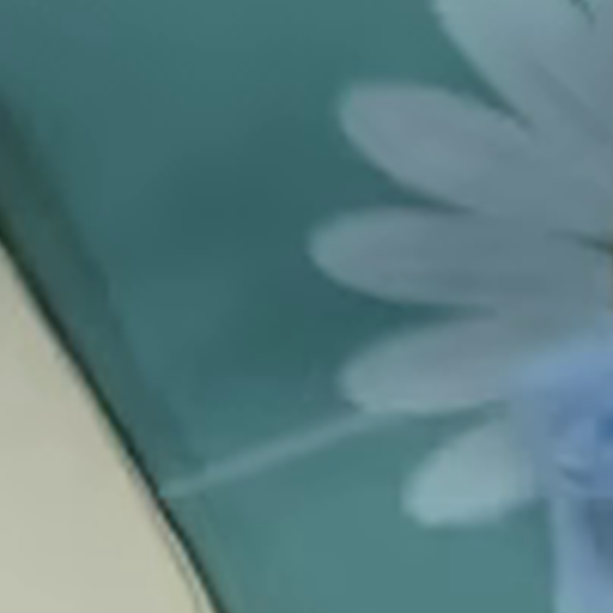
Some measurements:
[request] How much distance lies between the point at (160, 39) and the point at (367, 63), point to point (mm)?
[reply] 32 mm
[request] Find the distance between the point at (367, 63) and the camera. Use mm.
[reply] 205 mm
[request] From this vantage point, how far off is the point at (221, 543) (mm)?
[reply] 240 mm
